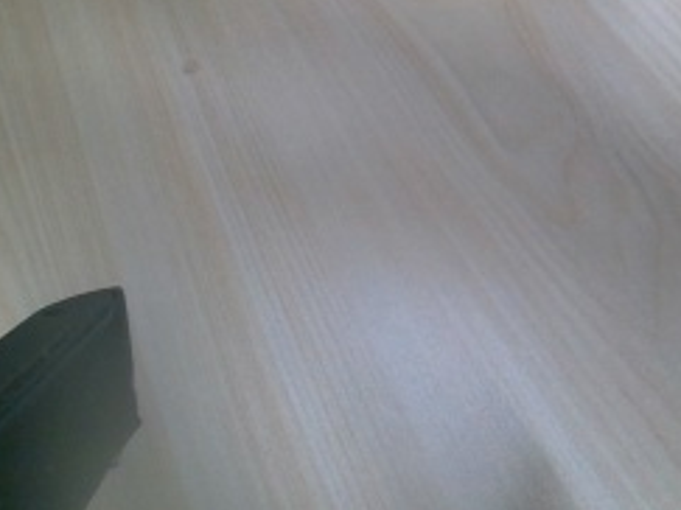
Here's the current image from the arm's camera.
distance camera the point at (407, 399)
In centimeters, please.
Close to 15.6 cm.
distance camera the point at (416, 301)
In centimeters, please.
Close to 16.8 cm.
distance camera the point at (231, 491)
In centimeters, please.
Close to 14.8 cm.
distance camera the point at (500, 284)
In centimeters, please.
Close to 16.9 cm.
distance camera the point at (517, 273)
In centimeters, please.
Close to 17.0 cm.
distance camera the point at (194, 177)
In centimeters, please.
Close to 19.2 cm.
